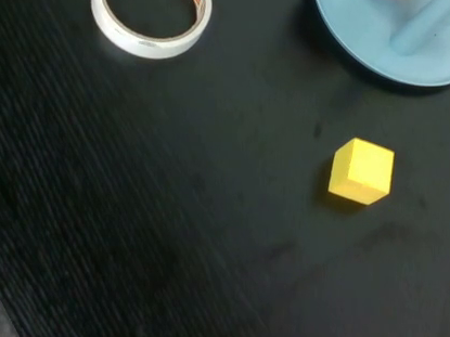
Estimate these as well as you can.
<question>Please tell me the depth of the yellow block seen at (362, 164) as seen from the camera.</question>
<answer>475 mm</answer>
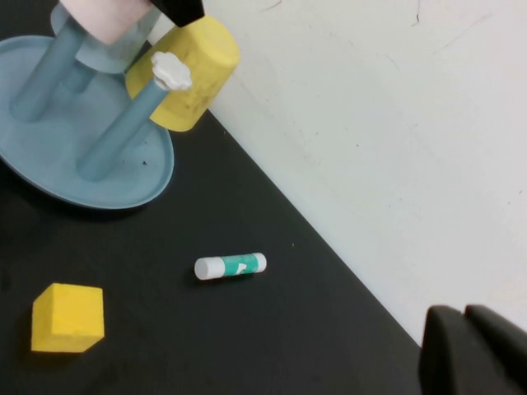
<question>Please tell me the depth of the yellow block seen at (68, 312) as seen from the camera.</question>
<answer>311 mm</answer>
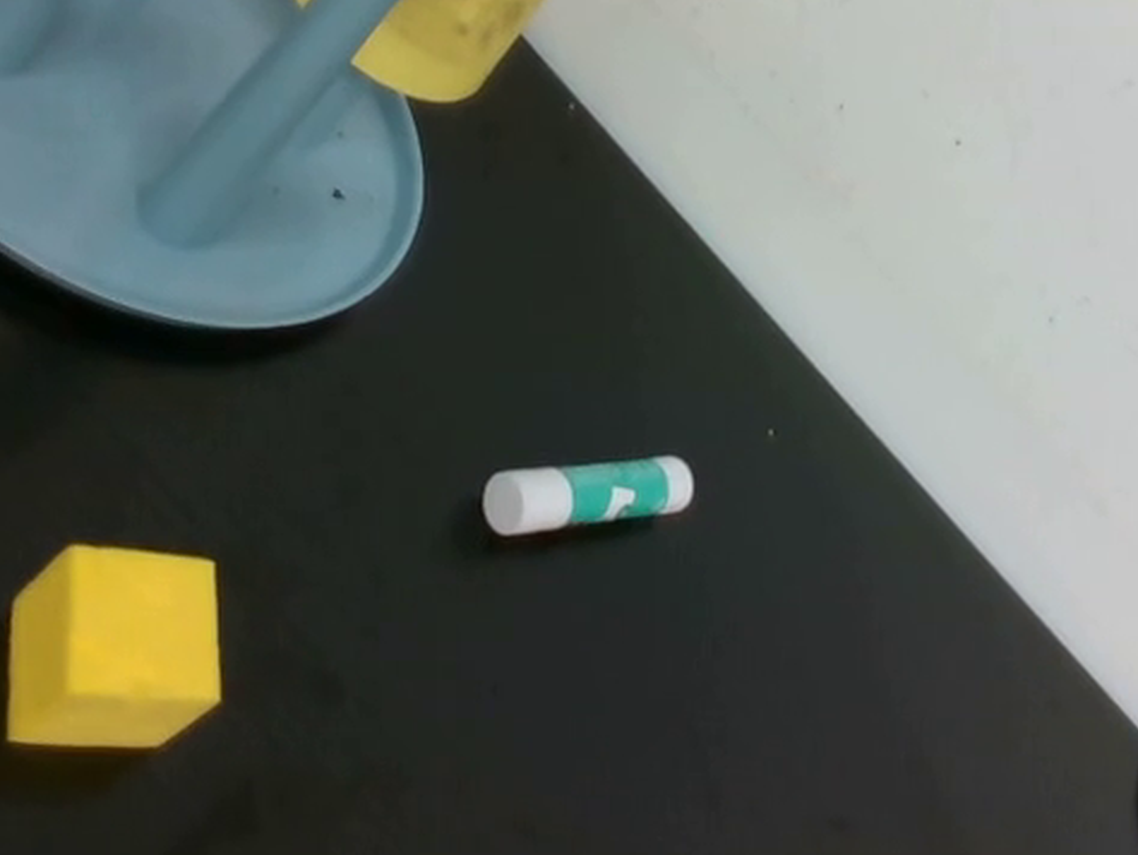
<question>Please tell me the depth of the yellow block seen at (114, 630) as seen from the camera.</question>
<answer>311 mm</answer>
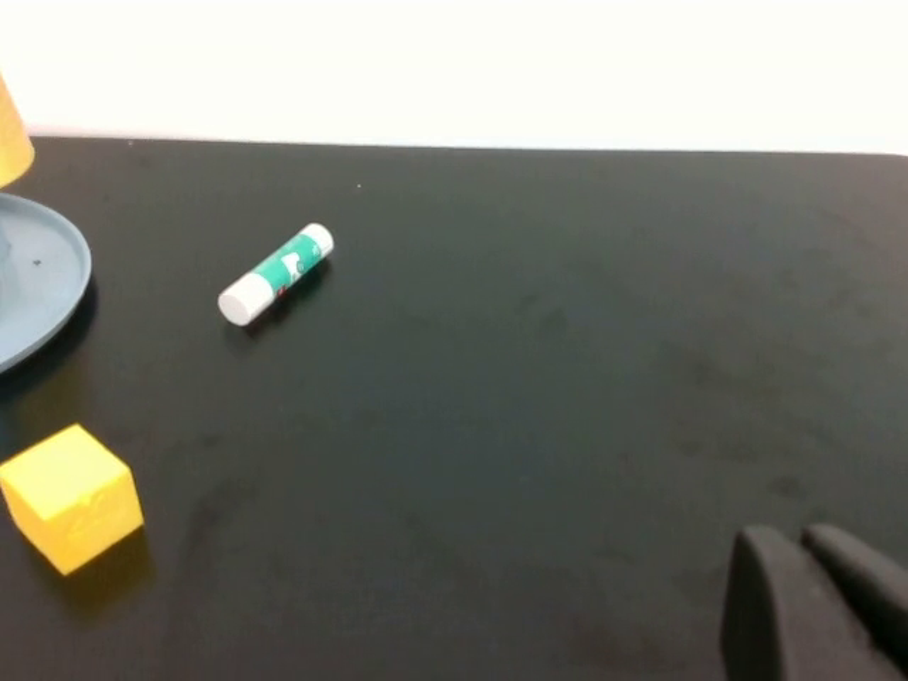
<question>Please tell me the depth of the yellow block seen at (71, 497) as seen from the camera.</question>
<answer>304 mm</answer>
